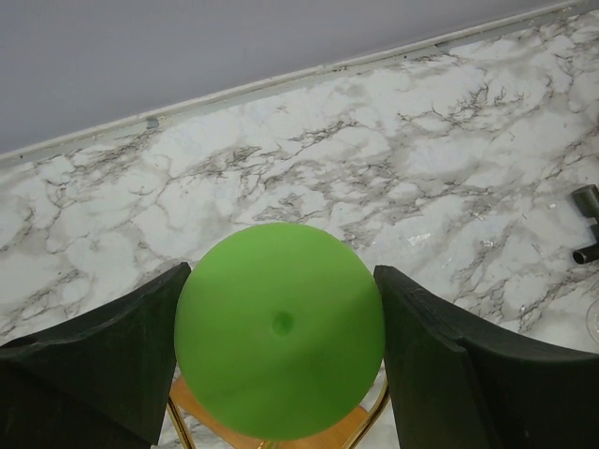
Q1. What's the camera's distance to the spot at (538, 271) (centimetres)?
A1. Roughly 49.9 cm.

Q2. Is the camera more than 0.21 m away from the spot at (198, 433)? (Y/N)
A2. Y.

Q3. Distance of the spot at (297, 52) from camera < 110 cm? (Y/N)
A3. Y.

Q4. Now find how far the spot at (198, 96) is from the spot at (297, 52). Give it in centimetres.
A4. Roughly 15.1 cm.

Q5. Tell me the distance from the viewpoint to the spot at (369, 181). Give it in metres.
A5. Roughly 0.510 m.

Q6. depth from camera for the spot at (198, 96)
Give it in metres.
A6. Roughly 0.518 m.

